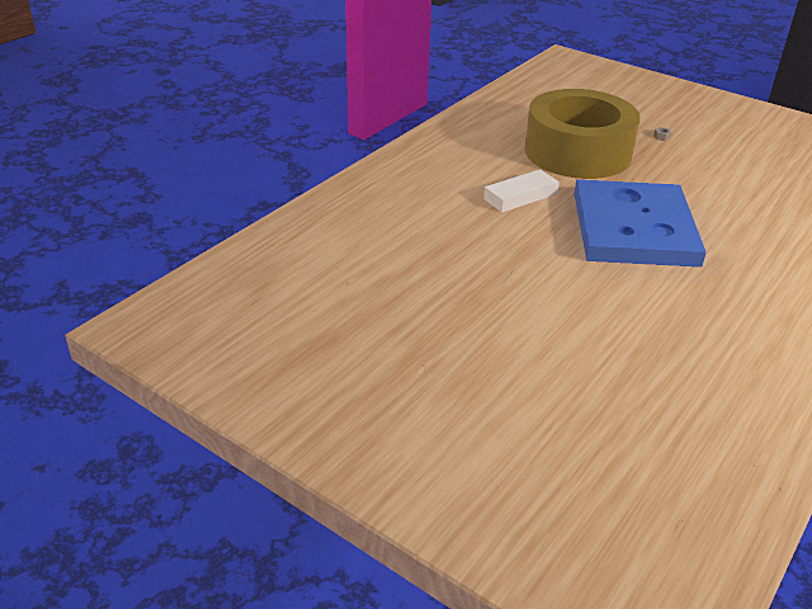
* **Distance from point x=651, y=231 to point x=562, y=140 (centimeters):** 14.9 centimeters
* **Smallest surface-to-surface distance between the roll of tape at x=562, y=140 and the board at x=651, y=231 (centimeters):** 3.2 centimeters
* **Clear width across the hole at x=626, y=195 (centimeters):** 2.7 centimeters
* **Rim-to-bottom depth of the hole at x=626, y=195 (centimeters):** 0.5 centimeters
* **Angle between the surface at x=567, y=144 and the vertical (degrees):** 0 deg
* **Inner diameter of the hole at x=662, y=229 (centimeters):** 2.1 centimeters
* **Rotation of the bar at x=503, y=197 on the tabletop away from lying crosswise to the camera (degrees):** 32 deg
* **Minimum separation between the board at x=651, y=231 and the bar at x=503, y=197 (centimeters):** 1.7 centimeters
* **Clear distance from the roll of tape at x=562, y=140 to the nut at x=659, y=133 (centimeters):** 4.2 centimeters
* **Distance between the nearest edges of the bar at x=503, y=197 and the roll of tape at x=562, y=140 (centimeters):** 2.4 centimeters
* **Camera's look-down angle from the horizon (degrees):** 38 deg
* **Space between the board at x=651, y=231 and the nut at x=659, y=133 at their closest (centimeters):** 12.7 centimeters
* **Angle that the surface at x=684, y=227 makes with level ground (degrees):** 0 deg
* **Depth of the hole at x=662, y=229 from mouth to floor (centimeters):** 0.4 centimeters
